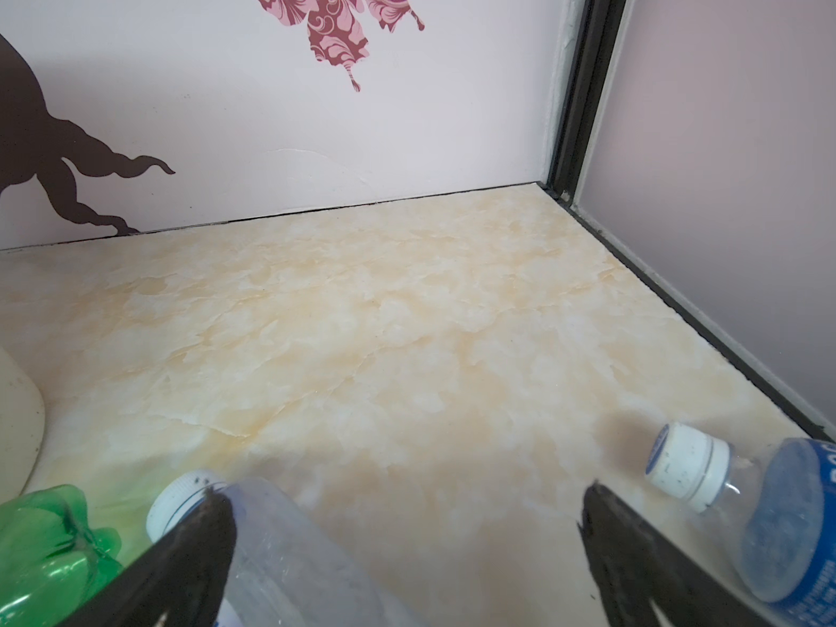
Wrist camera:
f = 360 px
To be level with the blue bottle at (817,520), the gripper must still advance 17 mm.
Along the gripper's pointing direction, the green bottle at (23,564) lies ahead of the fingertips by 16 mm.
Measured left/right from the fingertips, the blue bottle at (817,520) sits 146 mm to the right.
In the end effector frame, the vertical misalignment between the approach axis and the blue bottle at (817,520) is 33 mm down.
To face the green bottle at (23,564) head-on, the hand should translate 139 mm to the left and 51 mm down.
